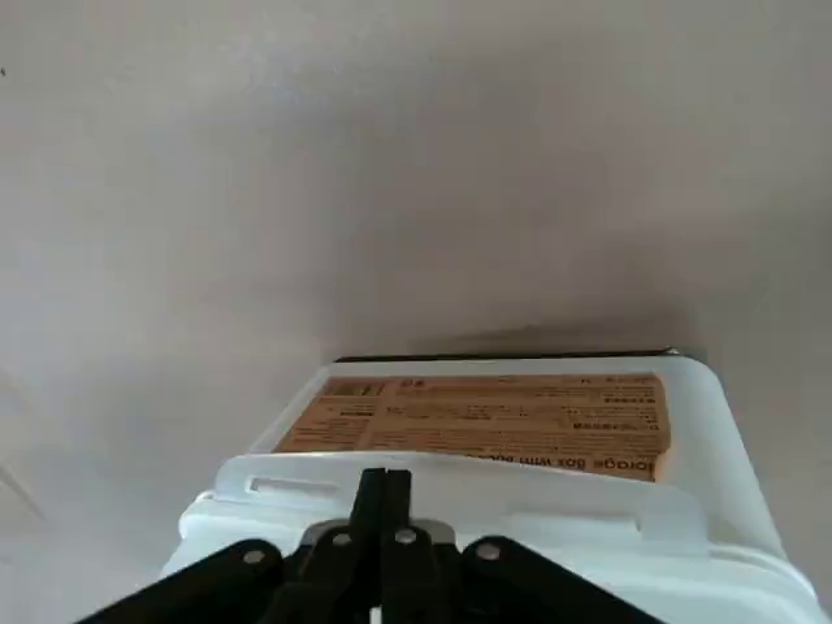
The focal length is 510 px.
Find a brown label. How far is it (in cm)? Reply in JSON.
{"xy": [590, 423], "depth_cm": 18.8}
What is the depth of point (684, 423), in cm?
17.8
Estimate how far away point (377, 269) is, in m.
0.246
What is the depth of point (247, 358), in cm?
31.0
